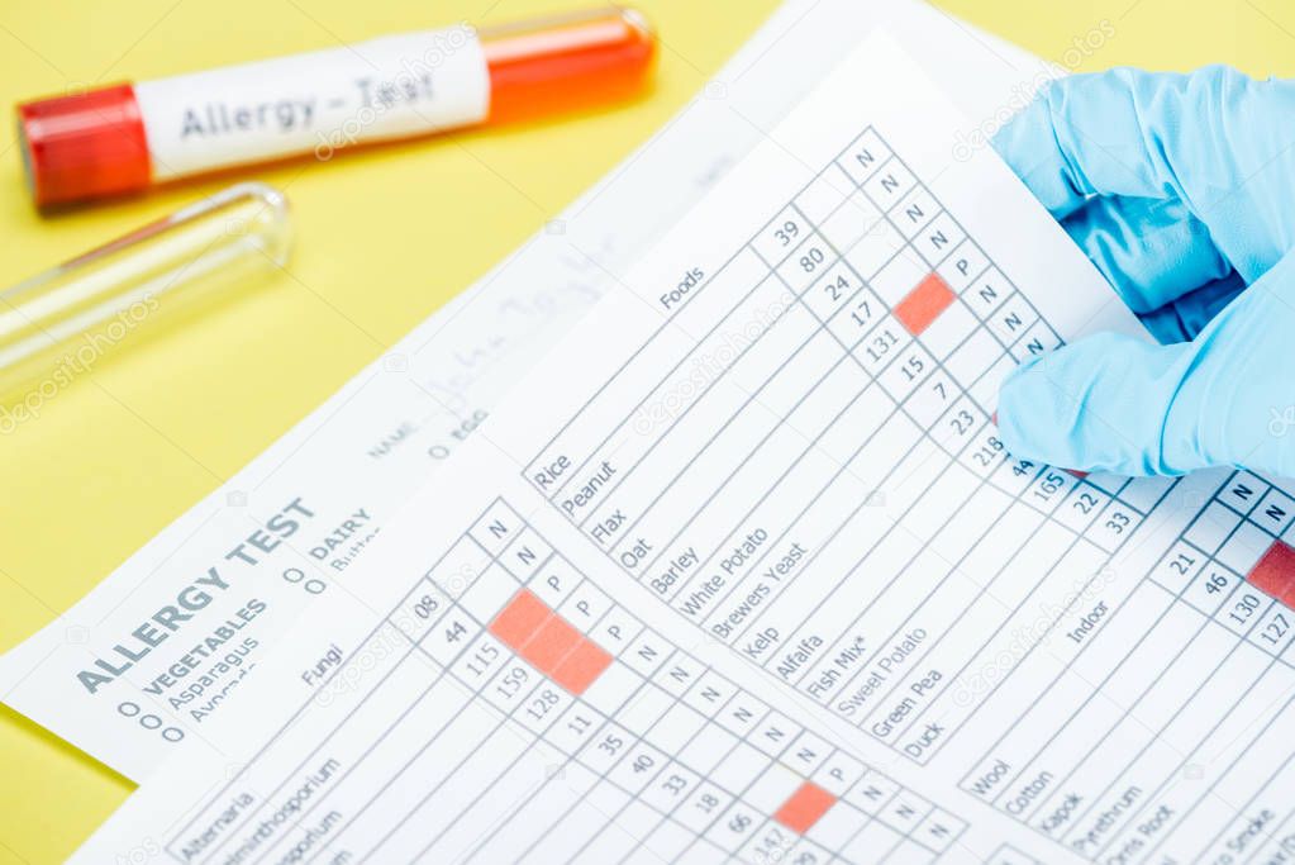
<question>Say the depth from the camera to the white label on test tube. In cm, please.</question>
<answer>30.3 centimeters</answer>
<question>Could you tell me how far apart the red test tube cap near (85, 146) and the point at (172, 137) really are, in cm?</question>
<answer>1.3 centimeters</answer>
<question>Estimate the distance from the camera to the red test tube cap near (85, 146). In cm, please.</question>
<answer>29.5 centimeters</answer>
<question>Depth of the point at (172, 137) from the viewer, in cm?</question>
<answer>29.9 centimeters</answer>
